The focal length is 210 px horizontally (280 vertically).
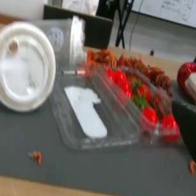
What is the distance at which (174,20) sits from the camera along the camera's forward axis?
264.3 centimetres

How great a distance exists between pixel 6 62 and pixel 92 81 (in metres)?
0.19

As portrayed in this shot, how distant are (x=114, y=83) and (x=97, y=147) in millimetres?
131

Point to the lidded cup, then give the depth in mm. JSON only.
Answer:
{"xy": [21, 67], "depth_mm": 259}

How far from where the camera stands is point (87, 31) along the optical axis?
0.68 metres

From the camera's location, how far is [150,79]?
519 mm

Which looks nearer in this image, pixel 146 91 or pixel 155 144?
pixel 155 144

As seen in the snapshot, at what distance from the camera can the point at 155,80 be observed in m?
0.52

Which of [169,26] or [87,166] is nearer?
[87,166]

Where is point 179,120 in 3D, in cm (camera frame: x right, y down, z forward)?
(4.3, 0.9, 12.1)

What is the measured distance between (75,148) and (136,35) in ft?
8.71

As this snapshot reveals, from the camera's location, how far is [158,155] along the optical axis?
0.931 ft

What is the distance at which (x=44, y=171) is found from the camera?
0.686 feet

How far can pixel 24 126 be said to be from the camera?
0.844 ft

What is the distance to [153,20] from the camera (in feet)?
8.99

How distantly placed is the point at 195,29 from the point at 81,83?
2.70 metres

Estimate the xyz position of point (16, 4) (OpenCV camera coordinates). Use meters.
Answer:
(-0.276, -0.238, 0.676)
